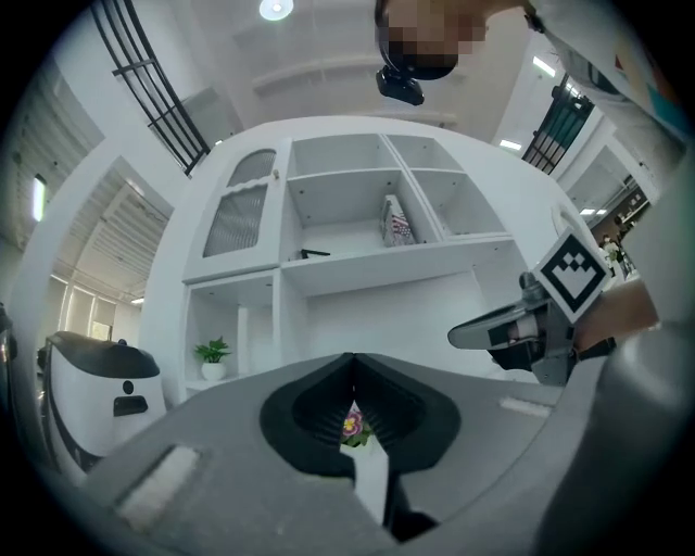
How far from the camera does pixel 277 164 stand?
1.601 ft

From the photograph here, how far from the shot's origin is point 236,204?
42.9 centimetres

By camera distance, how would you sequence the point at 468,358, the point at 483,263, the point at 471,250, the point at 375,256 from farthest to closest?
1. the point at 483,263
2. the point at 468,358
3. the point at 471,250
4. the point at 375,256

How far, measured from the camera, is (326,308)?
585mm

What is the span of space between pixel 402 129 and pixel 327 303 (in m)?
1.577

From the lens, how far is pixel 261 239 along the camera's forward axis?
0.361 m

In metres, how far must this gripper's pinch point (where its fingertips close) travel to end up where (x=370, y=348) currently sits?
0.466

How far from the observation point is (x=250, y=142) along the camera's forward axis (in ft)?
4.247

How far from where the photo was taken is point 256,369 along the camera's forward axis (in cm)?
51.4

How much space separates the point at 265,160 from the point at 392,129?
48.54 inches

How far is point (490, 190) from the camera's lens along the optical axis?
2.519ft

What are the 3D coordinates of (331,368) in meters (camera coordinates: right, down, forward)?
(-0.010, 0.052, 0.084)

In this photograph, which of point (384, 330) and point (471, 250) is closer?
point (471, 250)

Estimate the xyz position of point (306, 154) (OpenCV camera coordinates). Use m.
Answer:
(-0.198, -0.560, 0.648)

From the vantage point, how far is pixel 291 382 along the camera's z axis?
2.64 inches

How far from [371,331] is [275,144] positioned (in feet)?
2.794

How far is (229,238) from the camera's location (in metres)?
0.380

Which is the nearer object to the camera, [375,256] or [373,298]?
[375,256]

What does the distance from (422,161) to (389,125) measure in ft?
2.929

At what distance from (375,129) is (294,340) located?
1638 mm

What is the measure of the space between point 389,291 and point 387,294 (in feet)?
0.050

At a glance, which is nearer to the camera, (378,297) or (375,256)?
(375,256)

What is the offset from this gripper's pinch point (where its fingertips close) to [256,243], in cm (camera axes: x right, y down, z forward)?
(-23.3, -12.9, 25.3)

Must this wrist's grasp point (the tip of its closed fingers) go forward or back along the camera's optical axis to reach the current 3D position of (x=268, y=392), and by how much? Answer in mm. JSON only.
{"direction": "back", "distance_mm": 52}

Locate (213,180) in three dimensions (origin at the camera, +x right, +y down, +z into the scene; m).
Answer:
(-1.184, -0.822, 1.065)

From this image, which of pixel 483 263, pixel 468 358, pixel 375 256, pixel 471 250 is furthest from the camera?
pixel 483 263

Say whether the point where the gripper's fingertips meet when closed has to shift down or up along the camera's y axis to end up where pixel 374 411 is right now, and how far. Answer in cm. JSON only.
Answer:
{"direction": "down", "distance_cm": 2.9}
